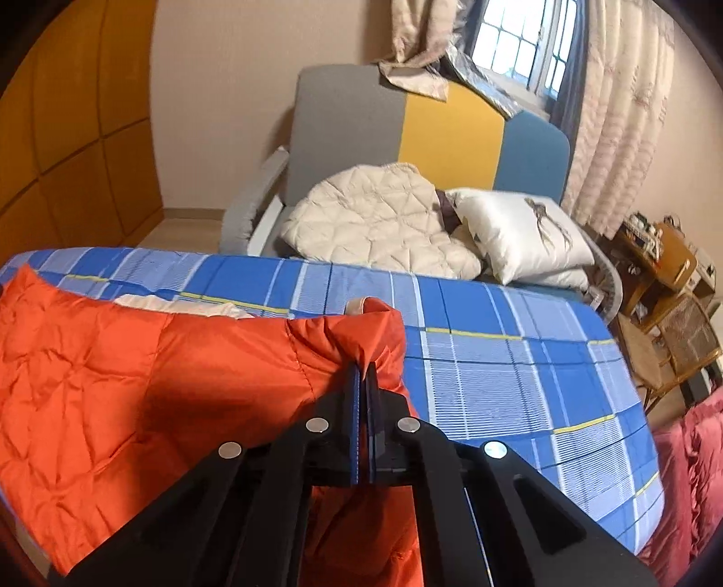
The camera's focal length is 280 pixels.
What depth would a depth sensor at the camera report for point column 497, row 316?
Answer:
41.0 cm
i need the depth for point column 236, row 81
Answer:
86.5 cm
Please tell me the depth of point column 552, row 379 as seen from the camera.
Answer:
33.6 cm
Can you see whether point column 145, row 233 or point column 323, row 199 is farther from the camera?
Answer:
Point column 145, row 233
